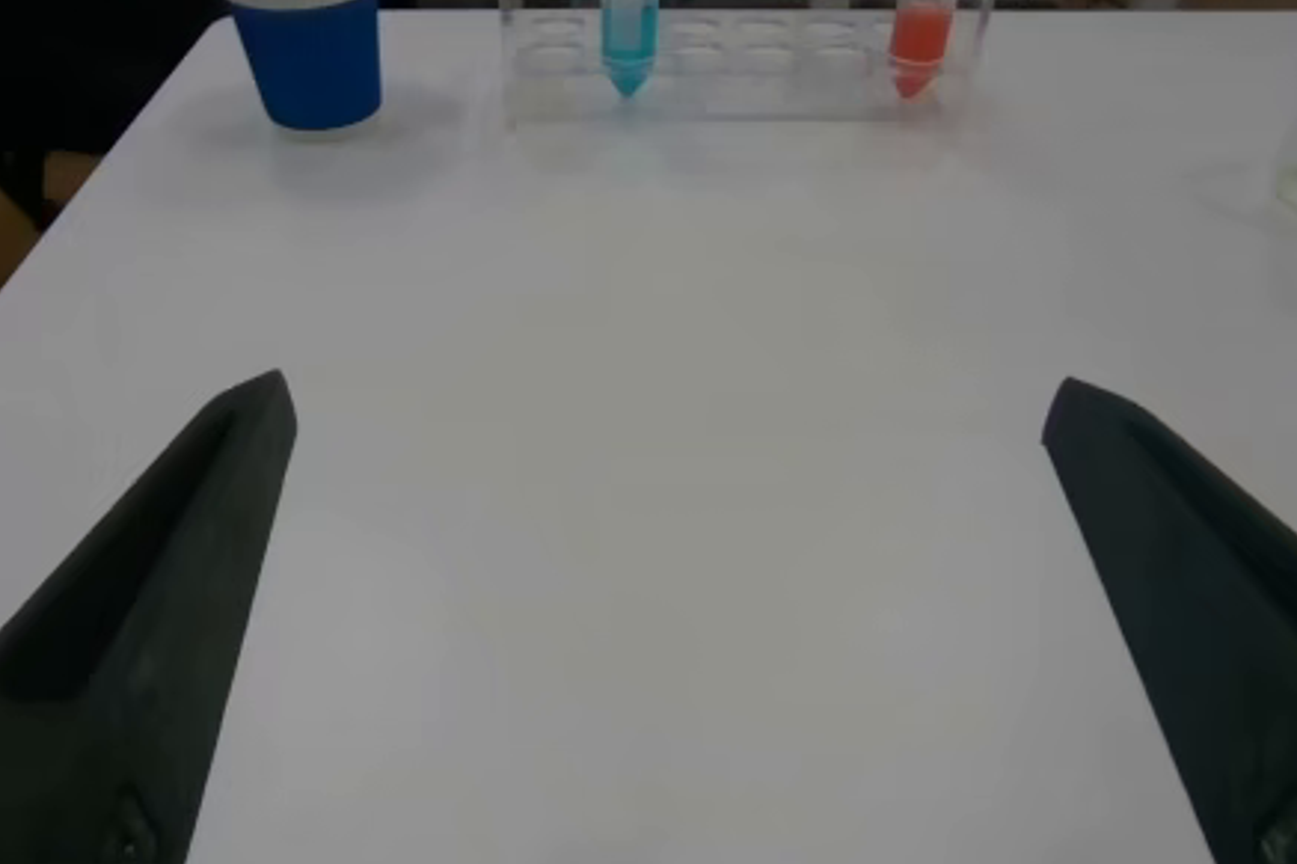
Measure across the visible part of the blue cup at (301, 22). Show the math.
True size: about 6.2 cm
Endpoints: (238, 25), (375, 20)
Apparent size = sqrt((375 - 238)^2 + (25 - 20)^2) = 137 px
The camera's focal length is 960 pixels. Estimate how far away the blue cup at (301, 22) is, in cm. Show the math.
Distance from the camera = focal length * true size / apparent size = 960 * 6.2 / 137 = 43.4 cm
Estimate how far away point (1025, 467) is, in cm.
31.6
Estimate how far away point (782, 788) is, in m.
0.236
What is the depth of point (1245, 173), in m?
0.460
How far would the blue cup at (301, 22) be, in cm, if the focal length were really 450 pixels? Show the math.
Distance from the camera = focal length * true size / apparent size = 450 * 6.2 / 137 = 20.4 cm
